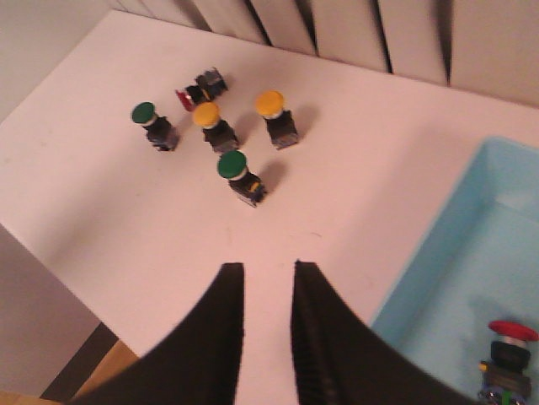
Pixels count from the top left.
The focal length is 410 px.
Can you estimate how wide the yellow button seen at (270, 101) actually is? 1.5 inches.
